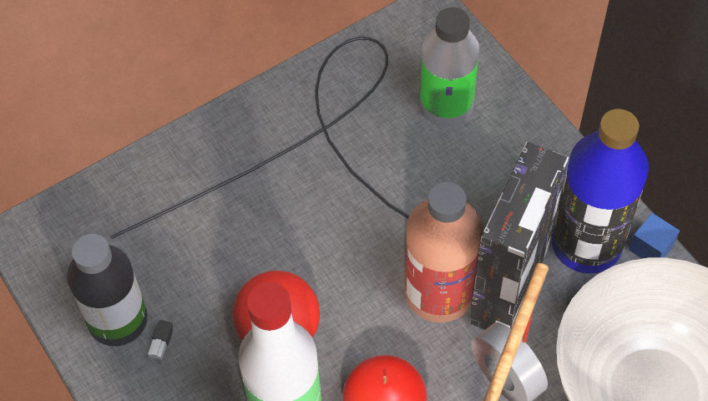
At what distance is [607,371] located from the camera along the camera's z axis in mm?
1149

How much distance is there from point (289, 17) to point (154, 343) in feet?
4.520

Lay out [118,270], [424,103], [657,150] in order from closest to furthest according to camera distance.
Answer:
1. [118,270]
2. [424,103]
3. [657,150]

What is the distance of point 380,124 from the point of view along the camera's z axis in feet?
4.228

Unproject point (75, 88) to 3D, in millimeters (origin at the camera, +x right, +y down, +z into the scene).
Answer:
(-498, -201, 2386)

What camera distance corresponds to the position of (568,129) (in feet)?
4.208

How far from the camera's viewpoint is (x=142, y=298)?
1.164 meters

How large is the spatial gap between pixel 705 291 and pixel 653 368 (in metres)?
0.080

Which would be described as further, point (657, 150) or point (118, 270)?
point (657, 150)

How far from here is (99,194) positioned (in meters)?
1.254

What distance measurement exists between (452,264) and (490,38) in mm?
336

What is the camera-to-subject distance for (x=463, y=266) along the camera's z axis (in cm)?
109.7

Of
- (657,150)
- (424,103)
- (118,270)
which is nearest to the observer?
(118,270)

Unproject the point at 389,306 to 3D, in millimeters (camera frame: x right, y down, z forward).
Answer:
(32, 94, 1190)

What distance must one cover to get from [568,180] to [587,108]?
0.777 meters

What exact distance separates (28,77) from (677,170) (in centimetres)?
121.9

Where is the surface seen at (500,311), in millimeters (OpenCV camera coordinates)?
(125, 94, 1133)

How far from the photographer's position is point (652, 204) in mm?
1844

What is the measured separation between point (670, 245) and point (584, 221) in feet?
0.373

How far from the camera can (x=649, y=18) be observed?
1.613m

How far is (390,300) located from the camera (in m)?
1.193

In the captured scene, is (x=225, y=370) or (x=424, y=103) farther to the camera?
(x=424, y=103)
